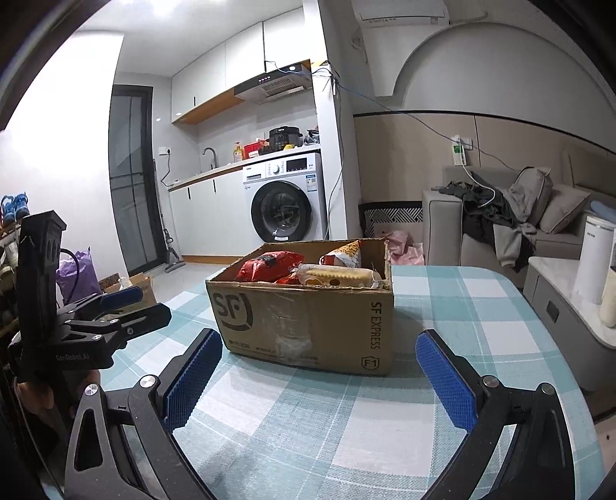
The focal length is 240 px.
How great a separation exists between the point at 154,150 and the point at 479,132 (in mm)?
3922

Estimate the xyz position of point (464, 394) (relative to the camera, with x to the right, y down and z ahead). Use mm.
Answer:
(50, 44, 60)

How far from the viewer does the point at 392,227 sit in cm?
244.3

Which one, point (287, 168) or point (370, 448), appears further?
point (287, 168)

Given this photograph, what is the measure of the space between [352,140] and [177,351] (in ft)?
8.105

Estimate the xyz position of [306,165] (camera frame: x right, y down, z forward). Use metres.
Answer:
(-0.103, -0.819, 1.824)

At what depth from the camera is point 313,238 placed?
6.759 ft

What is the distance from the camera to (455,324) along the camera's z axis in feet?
1.032

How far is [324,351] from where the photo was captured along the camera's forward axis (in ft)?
0.827

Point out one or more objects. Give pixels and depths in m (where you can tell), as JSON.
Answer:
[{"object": "orange bag", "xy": [349, 252], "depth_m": 0.346}, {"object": "biscuit pack", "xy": [339, 274], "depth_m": 0.234}, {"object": "side table", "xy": [558, 312]}]

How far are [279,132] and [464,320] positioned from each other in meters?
2.459

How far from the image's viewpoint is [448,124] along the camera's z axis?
2013 mm

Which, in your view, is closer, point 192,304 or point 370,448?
point 370,448

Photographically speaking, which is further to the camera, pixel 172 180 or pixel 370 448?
pixel 172 180

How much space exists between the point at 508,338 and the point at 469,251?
1.219 meters

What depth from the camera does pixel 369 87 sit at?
2102 millimetres

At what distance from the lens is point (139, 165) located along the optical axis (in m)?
2.050

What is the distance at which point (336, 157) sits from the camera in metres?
1.815
